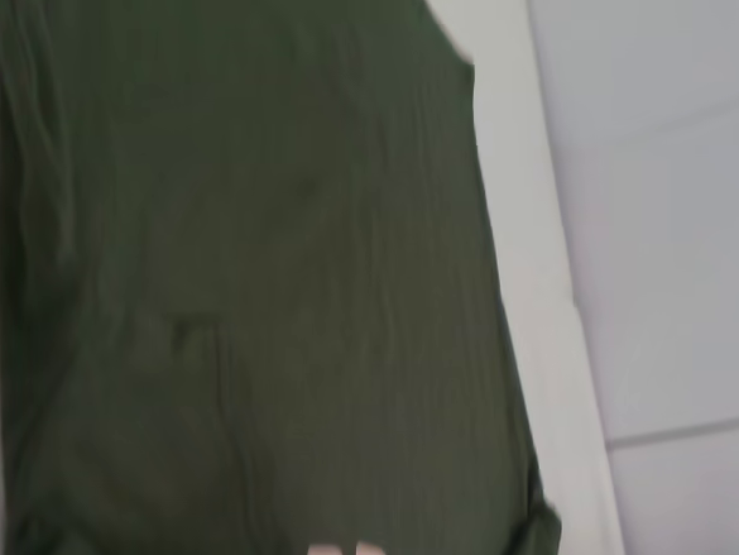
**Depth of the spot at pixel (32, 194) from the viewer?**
9.5 inches

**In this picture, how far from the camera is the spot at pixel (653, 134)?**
39.1 inches

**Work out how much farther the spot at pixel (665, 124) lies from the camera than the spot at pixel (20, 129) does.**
29.4 inches

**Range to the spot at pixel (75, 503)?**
8.9 inches

